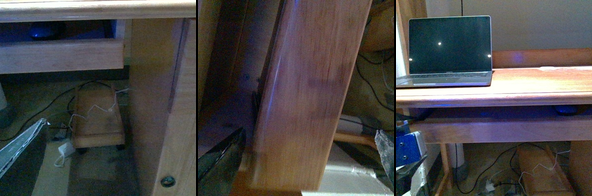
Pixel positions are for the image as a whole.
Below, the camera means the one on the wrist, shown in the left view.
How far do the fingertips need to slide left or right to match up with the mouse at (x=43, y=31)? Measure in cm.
11.6 to the left
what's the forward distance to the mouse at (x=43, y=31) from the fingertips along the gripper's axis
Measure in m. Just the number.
0.238
